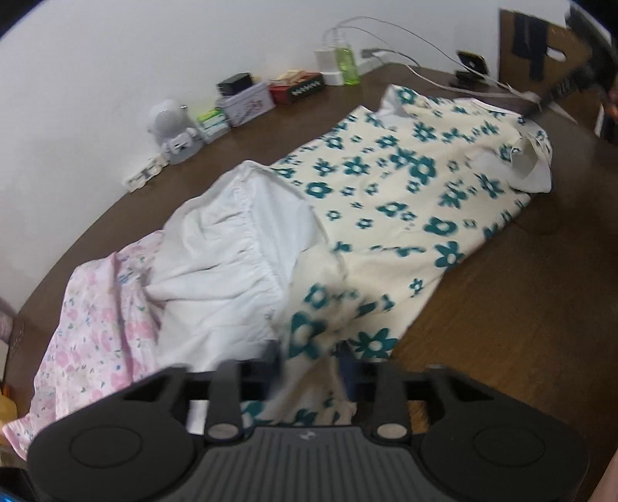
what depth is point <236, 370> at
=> 8.8 centimetres
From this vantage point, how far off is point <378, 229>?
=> 23.7 centimetres
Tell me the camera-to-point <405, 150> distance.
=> 29.7 centimetres
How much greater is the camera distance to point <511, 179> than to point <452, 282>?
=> 3.9 centimetres
